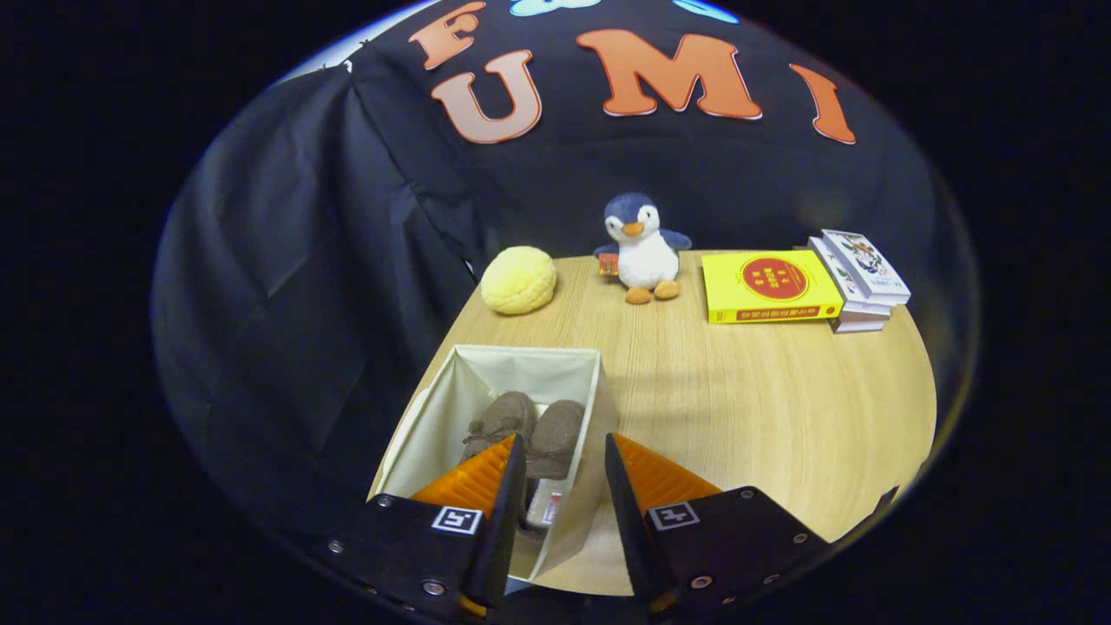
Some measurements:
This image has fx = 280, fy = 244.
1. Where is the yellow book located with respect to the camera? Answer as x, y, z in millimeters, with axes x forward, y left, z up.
[421, -374, 78]
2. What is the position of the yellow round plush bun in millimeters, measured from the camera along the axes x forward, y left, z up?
[540, 88, 100]
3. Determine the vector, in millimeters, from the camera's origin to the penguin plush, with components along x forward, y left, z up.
[492, -145, 162]
